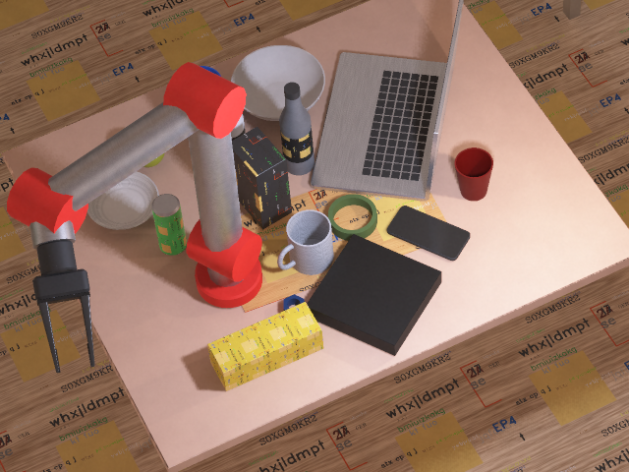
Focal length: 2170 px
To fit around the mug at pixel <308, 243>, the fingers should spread 0.09m.
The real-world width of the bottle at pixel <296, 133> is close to 0.06m.
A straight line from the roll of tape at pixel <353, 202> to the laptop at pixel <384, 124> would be 0.20m long.
